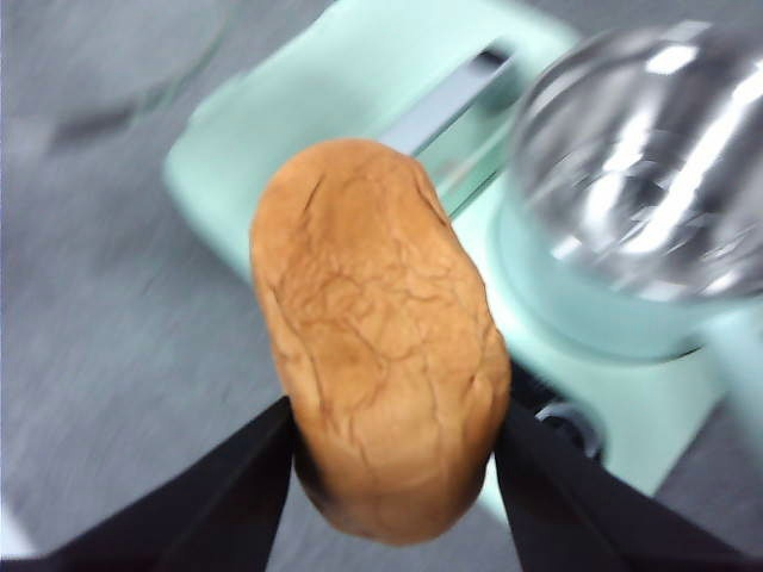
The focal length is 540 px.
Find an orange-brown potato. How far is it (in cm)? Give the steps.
Pixel: (376, 334)
Edge pixels: (339, 139), (431, 539)
Apparent span = sqrt((431 - 339)^2 + (539 - 139)^2) = 410 px
Actual span: about 8.7 cm
Distance = focal length * actual span / apparent span = 540 * 8.7 / 410 = 11.5 cm
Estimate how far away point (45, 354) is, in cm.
39.7
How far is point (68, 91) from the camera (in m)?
0.52
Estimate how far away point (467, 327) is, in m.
0.11
